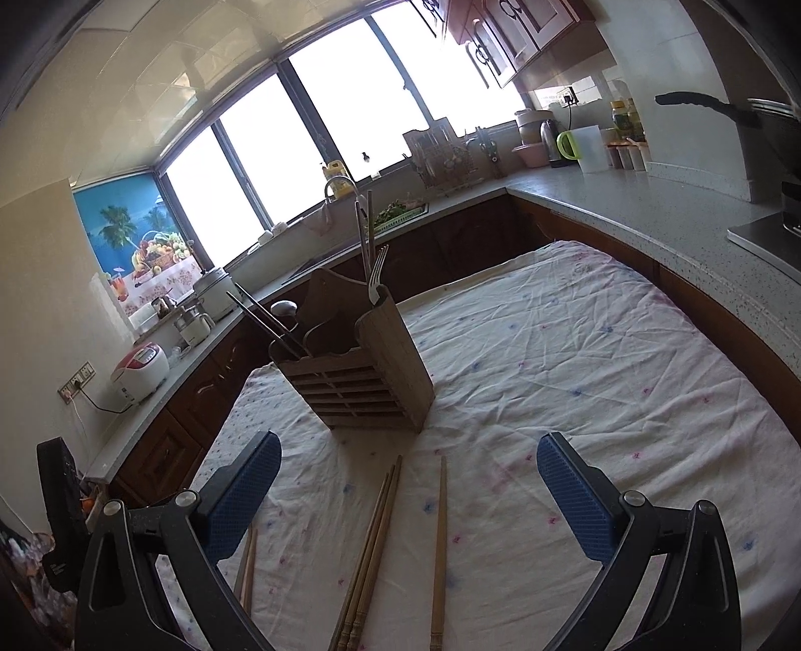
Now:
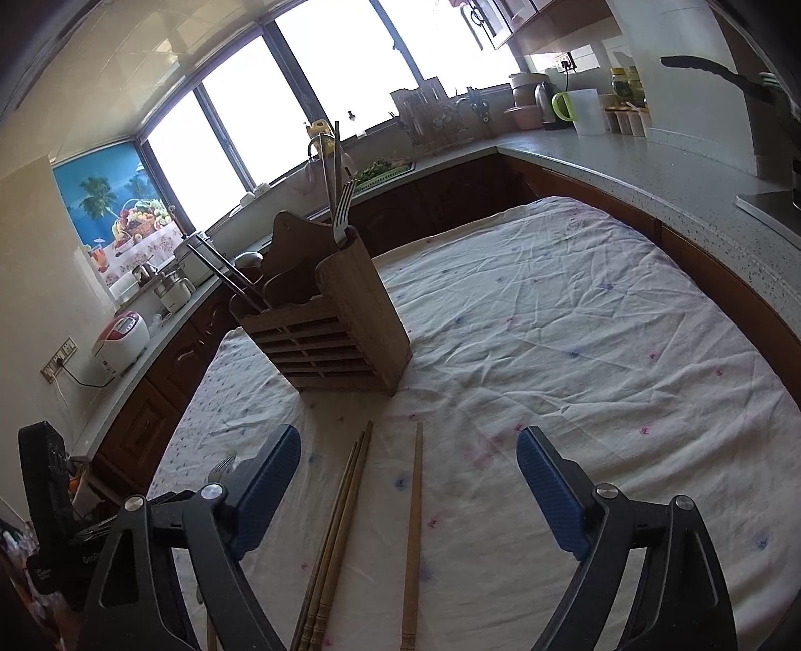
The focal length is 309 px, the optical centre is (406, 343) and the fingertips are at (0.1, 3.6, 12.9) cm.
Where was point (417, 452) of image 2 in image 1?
[442, 481]
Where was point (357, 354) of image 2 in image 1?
[388, 398]
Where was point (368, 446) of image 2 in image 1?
[399, 477]
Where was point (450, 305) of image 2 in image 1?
[468, 351]
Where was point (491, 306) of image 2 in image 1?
[505, 351]
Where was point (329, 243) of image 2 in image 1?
[363, 299]
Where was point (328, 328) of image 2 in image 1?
[363, 375]
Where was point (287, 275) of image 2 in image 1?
[325, 326]
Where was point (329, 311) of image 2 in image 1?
[366, 361]
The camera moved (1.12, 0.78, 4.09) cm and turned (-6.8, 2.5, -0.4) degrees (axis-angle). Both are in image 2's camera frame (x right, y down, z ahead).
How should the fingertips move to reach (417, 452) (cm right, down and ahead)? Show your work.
Same point in image 1: (442, 481)
Lens distortion: too large to triangulate
Depth: about 22.7 cm
Right of the camera: about 0.8 cm
Down from the camera: about 8.4 cm
From the fingertips = (right, down, depth) - fingertips = (0.8, 8.4, 22.7) - (0.1, 3.6, 12.9) = (0.7, 4.8, 9.8) cm
Is that point where the fingertips would close? no
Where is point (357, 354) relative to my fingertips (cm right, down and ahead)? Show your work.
Same point in image 1: (388, 398)
Lens distortion: small
Corrected for the turn = (388, 398) rotated by (6.8, -2.5, 0.4) degrees = (375, 361)
Disparity in x = 375 - 357 = 18 px
Pixels from centre = 375 - 406 = -31 px
Depth = (focal length * move right - pixels from centre * move ahead) / disparity = (309 * 1.12 - (-31) * 4.09) / 18 = (346.08 - (-126.79)) / 18 = 472.87 / 18 = 26.3 cm
Right of the camera = (x - centre x) * depth / focal length = (357 - 406) * 26.3 / 309 = -4.2 cm
Down from the camera = (y - centre y) * depth / focal length = (354 - 343) * 26.3 / 309 = 0.9 cm
From the fingertips = (right, down, depth) - fingertips = (-4.2, 0.9, 26.3) - (0.1, 3.6, 12.9) = (-4.3, -2.7, 13.4) cm
Is that point where the fingertips would close? no
